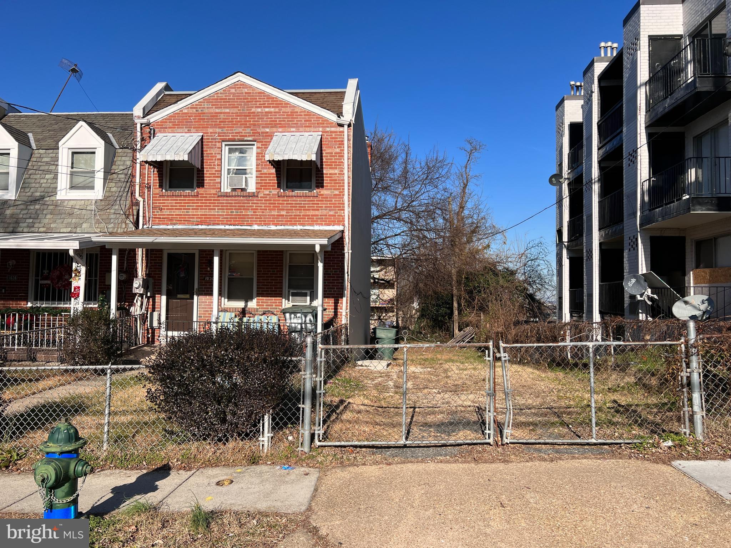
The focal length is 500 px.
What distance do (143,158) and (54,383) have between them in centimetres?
582

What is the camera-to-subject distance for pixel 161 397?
20.2 feet

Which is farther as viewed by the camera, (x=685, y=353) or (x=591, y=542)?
(x=685, y=353)

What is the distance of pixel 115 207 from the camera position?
1375 cm

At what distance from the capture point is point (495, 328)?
1588 cm

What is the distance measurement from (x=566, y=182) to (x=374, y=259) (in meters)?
10.5

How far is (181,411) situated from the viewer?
562cm

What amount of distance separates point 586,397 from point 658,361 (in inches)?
80.5

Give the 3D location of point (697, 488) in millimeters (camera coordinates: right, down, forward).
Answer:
(3097, 2002, 4629)

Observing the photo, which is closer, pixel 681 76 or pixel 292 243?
pixel 292 243

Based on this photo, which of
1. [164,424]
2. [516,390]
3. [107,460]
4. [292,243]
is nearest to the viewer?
[107,460]

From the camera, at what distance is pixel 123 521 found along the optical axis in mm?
4074

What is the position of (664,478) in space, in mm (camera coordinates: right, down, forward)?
(2919, 2003, 4848)

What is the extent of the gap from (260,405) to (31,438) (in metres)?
3.01

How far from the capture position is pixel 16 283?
45.3 ft

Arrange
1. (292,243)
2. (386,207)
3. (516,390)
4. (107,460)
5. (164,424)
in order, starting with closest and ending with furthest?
(107,460) → (164,424) → (516,390) → (292,243) → (386,207)

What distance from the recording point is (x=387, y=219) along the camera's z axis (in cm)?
2855

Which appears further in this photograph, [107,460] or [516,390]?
[516,390]

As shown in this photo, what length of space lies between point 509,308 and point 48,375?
43.7ft

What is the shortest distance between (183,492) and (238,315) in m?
7.98

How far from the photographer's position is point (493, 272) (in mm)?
23156

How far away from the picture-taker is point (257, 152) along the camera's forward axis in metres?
13.1

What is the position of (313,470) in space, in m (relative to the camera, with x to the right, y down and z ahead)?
(-0.54, 2.07, 5.23)
